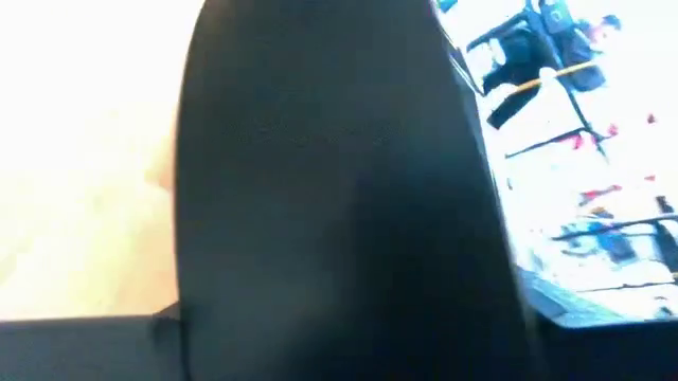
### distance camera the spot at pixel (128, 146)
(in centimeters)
15.3 centimeters

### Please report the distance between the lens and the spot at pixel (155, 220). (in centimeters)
15.1 centimeters

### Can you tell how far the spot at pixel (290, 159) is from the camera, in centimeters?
6.2 centimeters

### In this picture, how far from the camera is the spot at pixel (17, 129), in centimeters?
12.6 centimeters

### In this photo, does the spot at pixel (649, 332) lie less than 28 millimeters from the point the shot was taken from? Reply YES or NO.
NO

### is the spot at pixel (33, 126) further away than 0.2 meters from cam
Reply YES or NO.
NO

